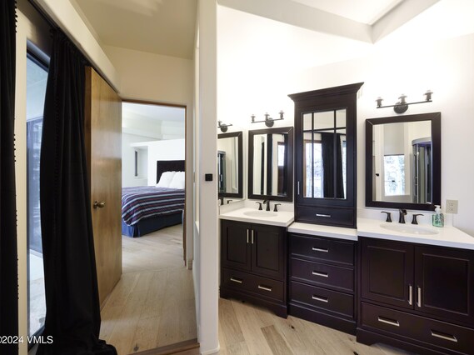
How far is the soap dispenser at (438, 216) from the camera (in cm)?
180.3
